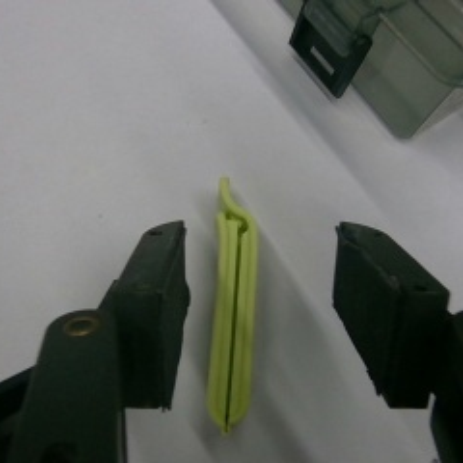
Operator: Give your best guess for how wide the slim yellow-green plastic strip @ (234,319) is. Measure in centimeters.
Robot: 1.1 centimeters
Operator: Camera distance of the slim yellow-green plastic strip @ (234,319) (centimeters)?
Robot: 11.4 centimeters
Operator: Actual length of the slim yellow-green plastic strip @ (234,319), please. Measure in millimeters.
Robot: 61 millimeters
